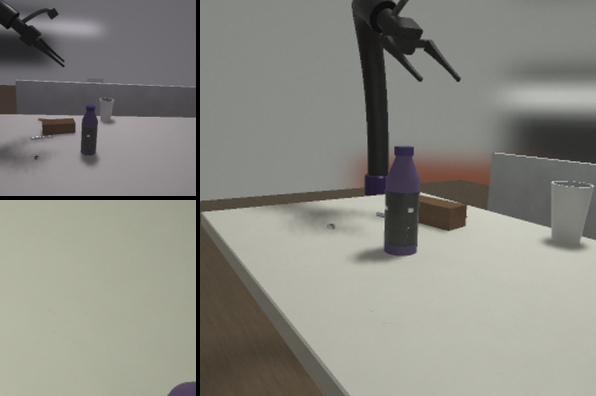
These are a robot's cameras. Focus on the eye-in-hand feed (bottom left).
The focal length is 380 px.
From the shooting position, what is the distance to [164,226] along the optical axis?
0.67 m

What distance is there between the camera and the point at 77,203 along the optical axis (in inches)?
26.67

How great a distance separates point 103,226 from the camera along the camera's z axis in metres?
0.65

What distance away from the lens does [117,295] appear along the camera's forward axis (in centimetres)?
56.5
